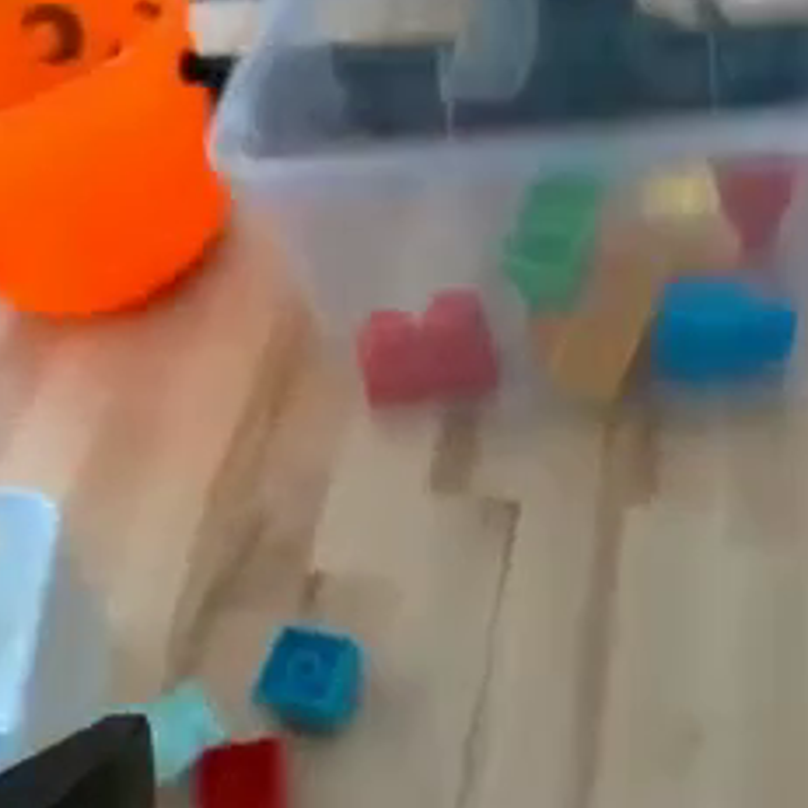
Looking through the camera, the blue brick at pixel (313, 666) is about 43.5 cm away.
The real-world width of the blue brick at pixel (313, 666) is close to 3.8 cm.
